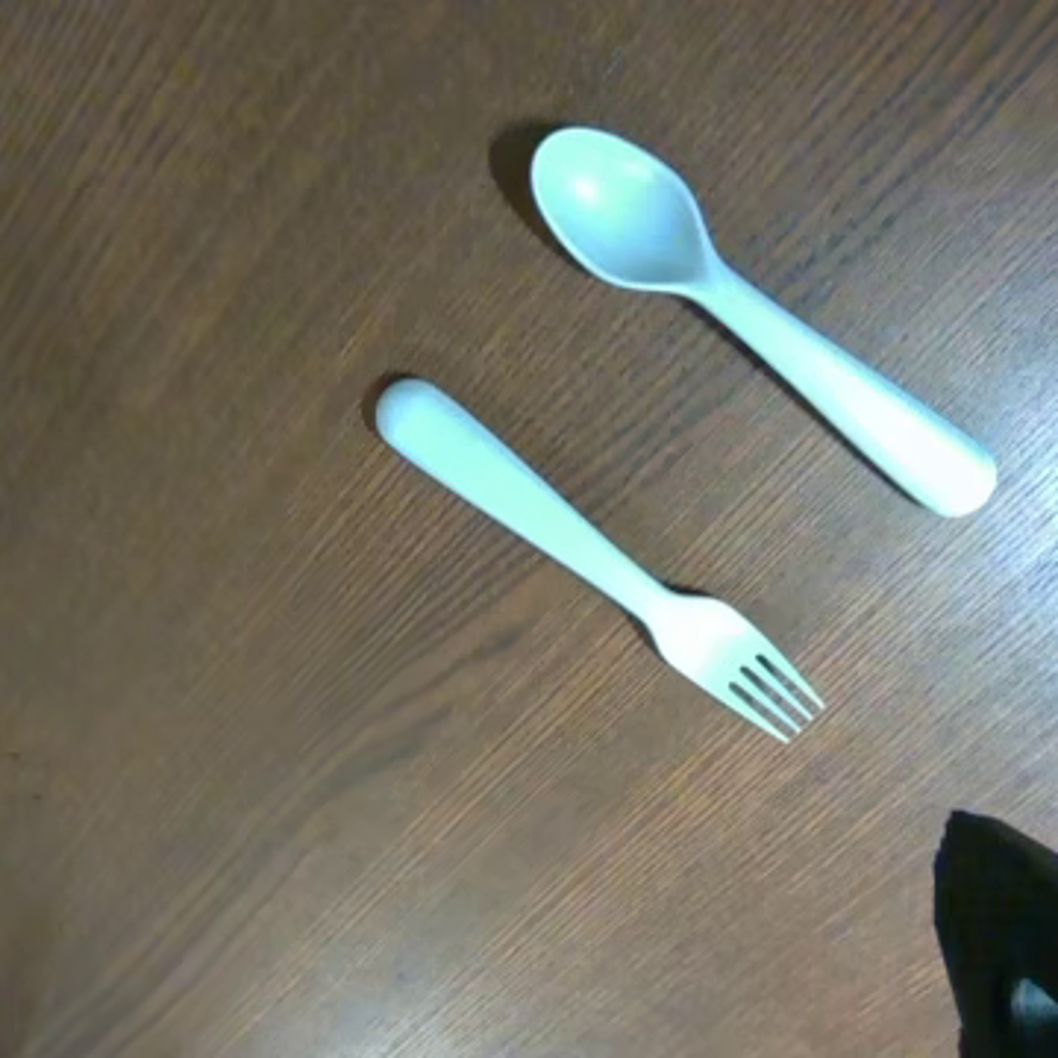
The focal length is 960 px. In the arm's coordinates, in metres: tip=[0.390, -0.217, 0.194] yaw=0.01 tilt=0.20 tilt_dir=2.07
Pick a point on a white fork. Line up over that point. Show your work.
White fork: pixel (706, 636)
Going straight down, the gripper lands at: (494, 481)
Offset right in the picture ≈ 0.067 m
Offset up in the picture ≈ -0.047 m
Picture right, in the arm's axes = (cos(yaw), sin(yaw)) = (cos(0.01), sin(0.01)) = (1.000, 0.010)
Picture up, in the arm's axes = (-sin(yaw), cos(yaw)) = (-0.010, 1.000)
Move = offset right × picture right + offset up × picture up = 0.067 × (1.000, 0.010) + (-0.047) × (-0.010, 1.000) = (0.067, -0.046) m
New position = tip + move = (0.390, -0.217) + (0.067, -0.046) = (0.457, -0.263) m
Distance to move = √(0.067² + (-0.046)²) = 0.081 m
Lined up to begin with (within 0.02 m)? 0.081 ≥ 0.02, so no
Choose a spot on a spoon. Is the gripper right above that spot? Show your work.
Spoon: pixel (615, 195)
Going straight down, the gripper lands at: (494, 481)
Offset right in the picture ≈ 0.031 m
Offset up in the picture ≈ 0.081 m
Picture right, in the arm's axes = (cos(yaw), sin(yaw)) = (cos(0.01), sin(0.01)) = (1.000, 0.010)
Picture up, in the arm's axes = (-sin(yaw), cos(yaw)) = (-0.010, 1.000)
Move = offset right × picture right + offset up × picture up = 0.031 × (1.000, 0.010) + 0.081 × (-0.010, 1.000) = (0.030, 0.081) m
New position = tip + move = (0.390, -0.217) + (0.030, 0.081) = (0.420, -0.136) m
Distance to move = √(0.030² + 0.081²) = 0.086 m
Lined up (within 0.02 m)? 0.086 ≥ 0.02, so no
